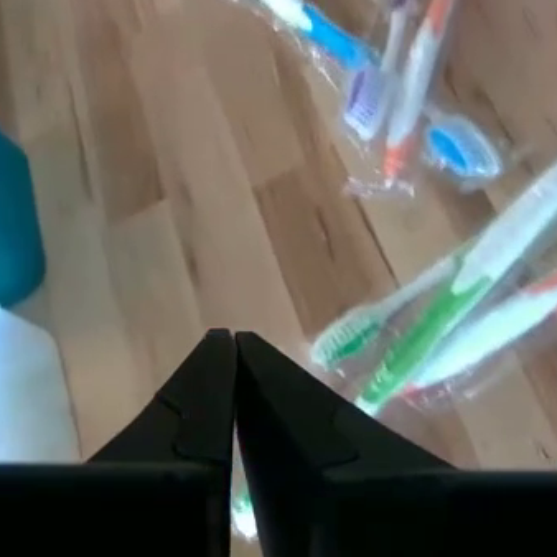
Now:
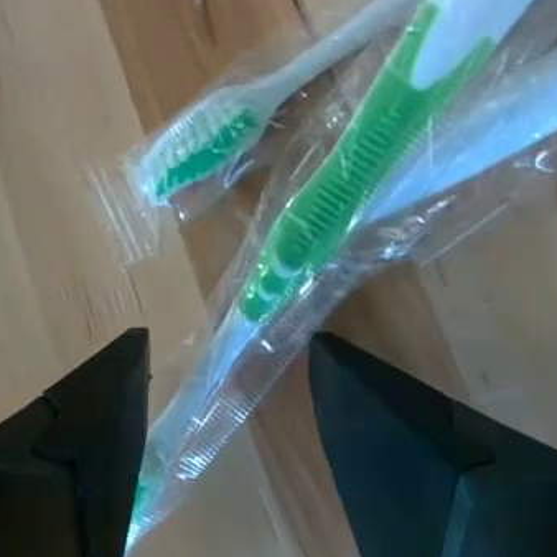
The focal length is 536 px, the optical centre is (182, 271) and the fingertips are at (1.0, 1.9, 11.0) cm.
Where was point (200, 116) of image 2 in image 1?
[349, 324]
